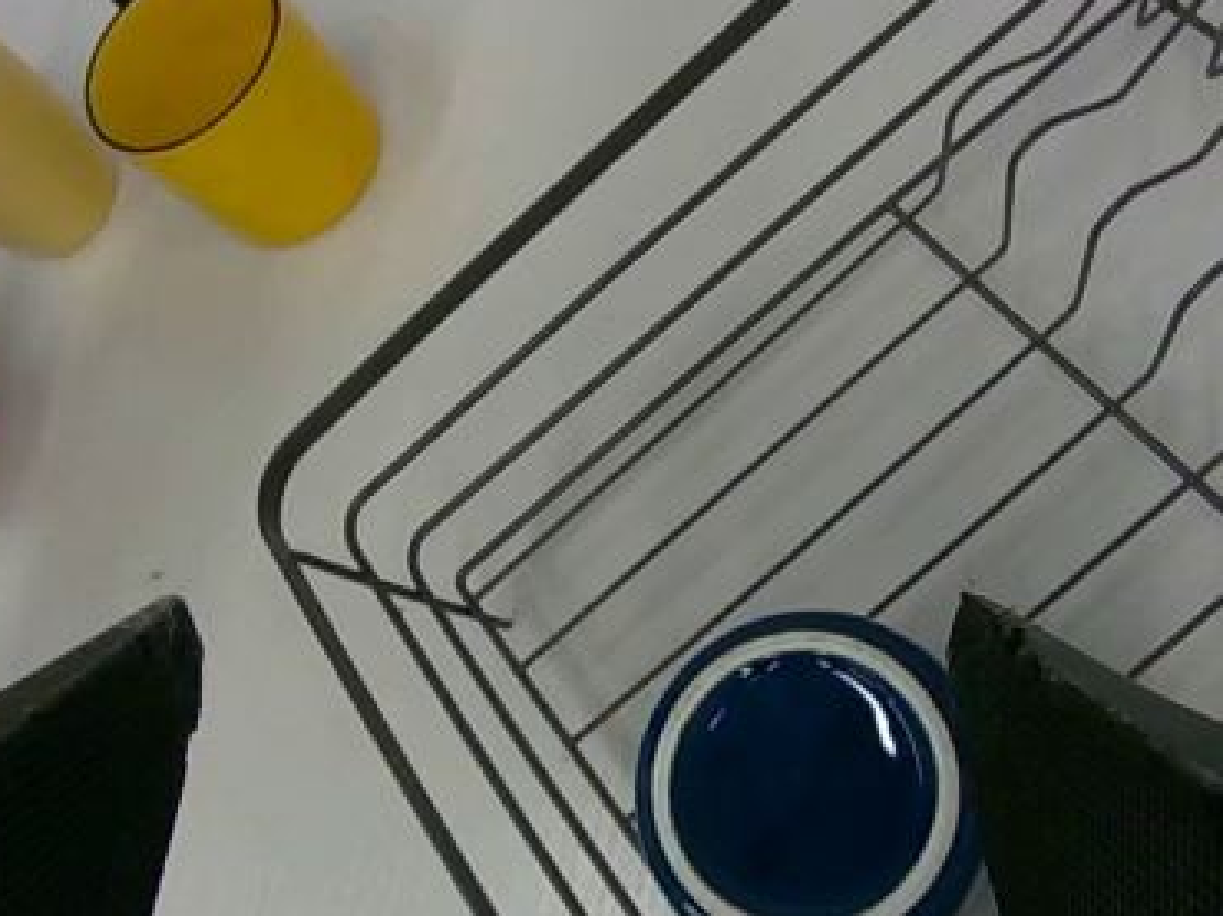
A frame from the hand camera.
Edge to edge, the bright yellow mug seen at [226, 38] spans 8.1cm.
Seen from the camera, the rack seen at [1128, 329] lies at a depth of 40.4cm.
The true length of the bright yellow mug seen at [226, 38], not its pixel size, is 11.7cm.
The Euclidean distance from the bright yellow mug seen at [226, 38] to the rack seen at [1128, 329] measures 36.5cm.
